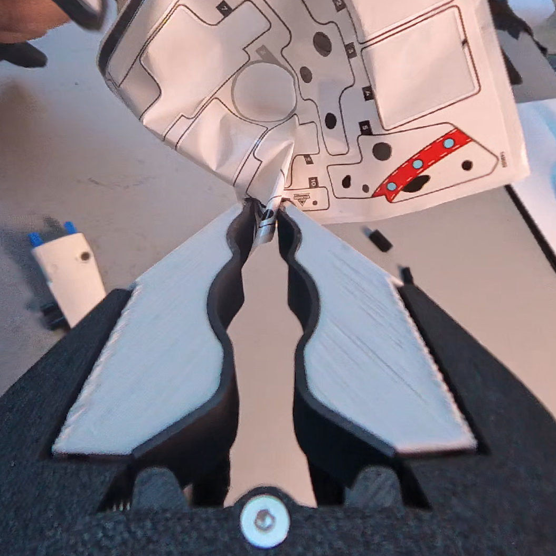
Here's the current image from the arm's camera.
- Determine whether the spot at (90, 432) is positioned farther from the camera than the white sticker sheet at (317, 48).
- nope
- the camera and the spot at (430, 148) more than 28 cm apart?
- nope
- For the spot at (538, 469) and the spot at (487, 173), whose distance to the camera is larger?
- The spot at (487, 173) is the farther one.
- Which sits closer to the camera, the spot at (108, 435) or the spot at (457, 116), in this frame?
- The spot at (108, 435), by the look of it.
